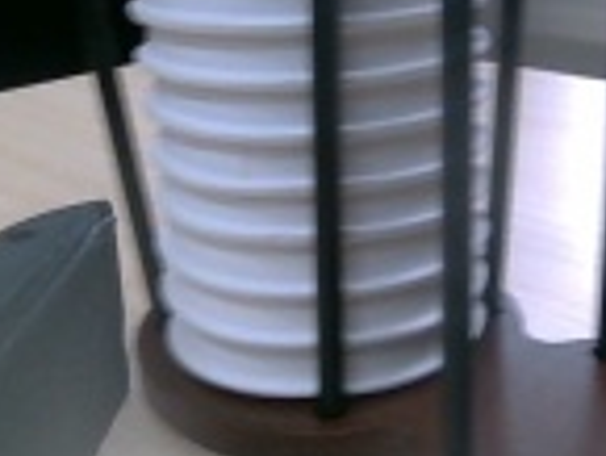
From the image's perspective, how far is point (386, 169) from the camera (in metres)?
0.20

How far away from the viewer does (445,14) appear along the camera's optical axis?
16.0 centimetres

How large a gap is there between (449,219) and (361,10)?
0.159 feet

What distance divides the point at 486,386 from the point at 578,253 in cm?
11.5

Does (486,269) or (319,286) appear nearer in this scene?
(319,286)

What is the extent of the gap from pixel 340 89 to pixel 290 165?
0.02 m

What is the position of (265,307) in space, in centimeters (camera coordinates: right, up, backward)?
(-0.8, -1.8, -21.4)

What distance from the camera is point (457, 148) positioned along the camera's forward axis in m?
0.17

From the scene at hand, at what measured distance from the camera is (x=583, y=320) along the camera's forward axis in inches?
10.80

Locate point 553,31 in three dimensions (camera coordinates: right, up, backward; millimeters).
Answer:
(468, 365, -1636)

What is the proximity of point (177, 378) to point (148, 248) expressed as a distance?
37 mm

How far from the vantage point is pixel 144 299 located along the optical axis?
0.31 meters

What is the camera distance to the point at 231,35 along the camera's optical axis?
0.19m

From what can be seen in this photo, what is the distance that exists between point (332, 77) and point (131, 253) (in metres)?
0.18

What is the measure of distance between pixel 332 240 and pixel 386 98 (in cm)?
3.3

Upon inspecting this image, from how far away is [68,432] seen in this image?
88 mm

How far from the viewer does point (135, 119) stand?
498 mm

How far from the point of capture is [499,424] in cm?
20.8

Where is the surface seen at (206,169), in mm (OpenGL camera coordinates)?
(-21, 13, -208)
